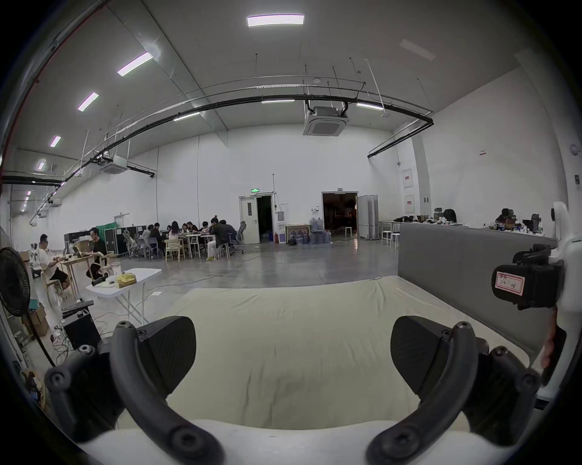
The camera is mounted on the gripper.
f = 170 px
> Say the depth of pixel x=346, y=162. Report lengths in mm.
6999 mm
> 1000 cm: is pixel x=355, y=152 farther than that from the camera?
no
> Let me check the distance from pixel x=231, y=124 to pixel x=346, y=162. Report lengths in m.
5.262 m
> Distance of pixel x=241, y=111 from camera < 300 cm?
no
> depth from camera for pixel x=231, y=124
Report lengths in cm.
613.7 cm
